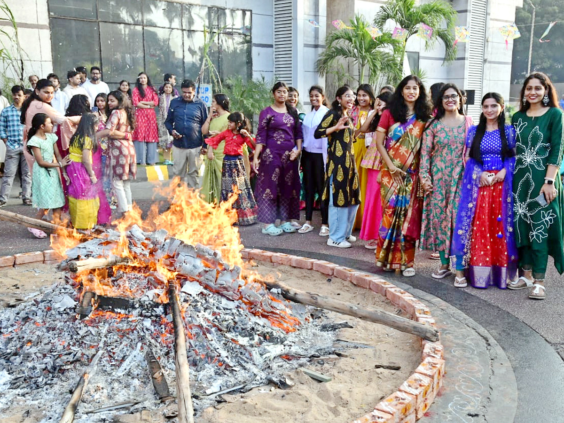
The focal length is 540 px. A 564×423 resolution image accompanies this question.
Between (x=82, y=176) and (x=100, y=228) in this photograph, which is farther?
(x=82, y=176)

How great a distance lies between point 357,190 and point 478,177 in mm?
1899

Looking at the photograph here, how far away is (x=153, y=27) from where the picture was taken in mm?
13938

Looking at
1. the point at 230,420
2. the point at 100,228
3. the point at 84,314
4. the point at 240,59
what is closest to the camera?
the point at 230,420

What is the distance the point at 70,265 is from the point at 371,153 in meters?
4.70

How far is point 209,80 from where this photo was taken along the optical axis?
1509cm

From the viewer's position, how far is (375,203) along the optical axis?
728 centimetres

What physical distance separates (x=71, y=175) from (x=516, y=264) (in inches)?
233

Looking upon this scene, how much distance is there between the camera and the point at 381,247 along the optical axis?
627 centimetres

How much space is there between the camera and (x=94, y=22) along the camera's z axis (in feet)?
42.3

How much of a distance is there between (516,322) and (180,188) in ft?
14.2

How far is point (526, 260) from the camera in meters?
5.66

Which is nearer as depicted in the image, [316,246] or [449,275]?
[449,275]

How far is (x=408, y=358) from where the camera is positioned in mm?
4062

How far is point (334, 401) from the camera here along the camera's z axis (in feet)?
11.3

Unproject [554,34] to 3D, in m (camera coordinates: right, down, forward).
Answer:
(19.80, -12.90, 39.22)

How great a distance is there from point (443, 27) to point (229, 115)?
13.8 metres

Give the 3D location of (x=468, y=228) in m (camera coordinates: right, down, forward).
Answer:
(1.98, 0.18, 5.74)

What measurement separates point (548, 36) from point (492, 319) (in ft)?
135

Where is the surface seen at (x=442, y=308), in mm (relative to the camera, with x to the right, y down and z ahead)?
(1508, 909, 5055)

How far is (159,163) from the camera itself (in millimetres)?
13086

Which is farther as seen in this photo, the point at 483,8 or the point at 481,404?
the point at 483,8

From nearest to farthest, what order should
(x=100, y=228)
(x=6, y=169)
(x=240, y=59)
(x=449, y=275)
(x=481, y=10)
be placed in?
1. (x=100, y=228)
2. (x=449, y=275)
3. (x=6, y=169)
4. (x=240, y=59)
5. (x=481, y=10)
